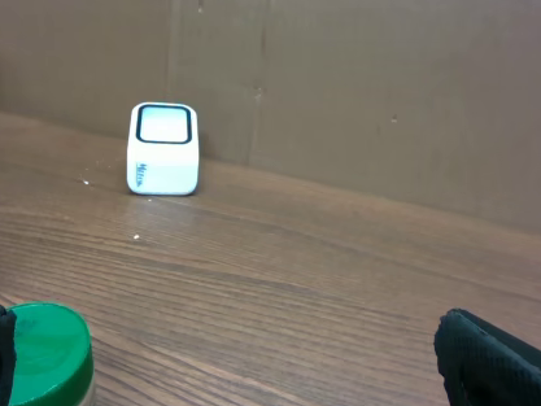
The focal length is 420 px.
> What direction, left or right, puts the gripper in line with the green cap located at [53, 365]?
left
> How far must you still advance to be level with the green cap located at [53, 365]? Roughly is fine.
8 cm
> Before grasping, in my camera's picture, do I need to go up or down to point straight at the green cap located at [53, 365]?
down
